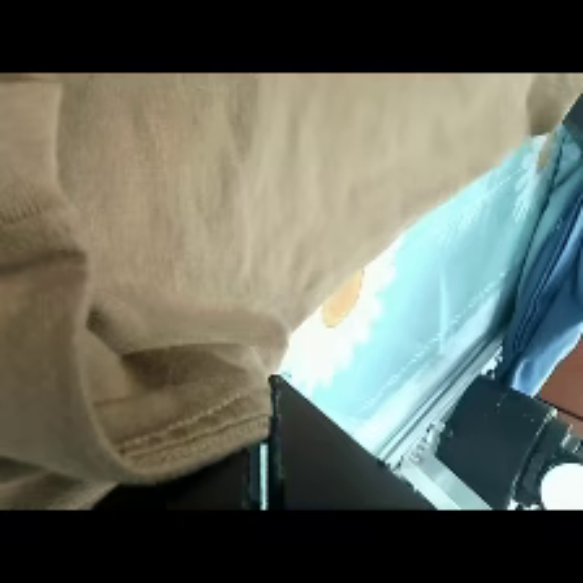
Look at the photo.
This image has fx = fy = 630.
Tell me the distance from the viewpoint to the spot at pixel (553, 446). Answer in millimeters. 519mm
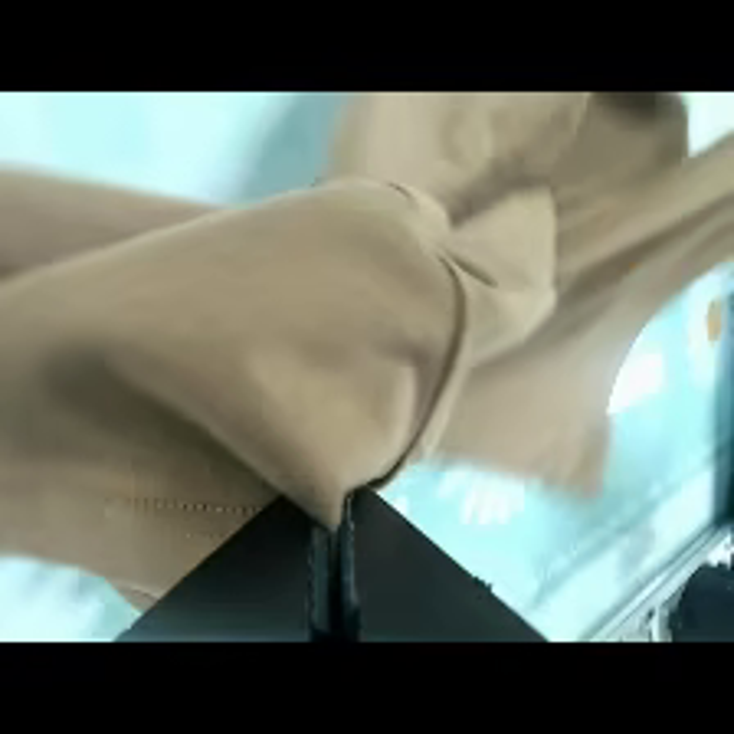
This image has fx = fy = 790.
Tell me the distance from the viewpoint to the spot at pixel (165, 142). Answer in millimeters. 298mm
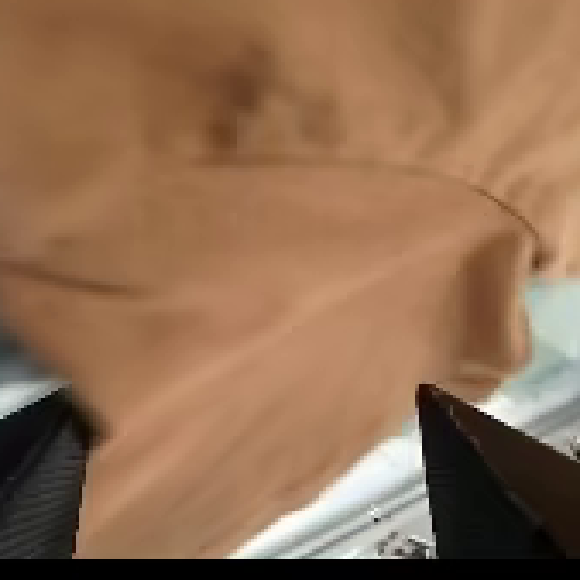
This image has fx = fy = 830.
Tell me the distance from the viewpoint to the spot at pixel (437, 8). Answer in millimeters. 187mm
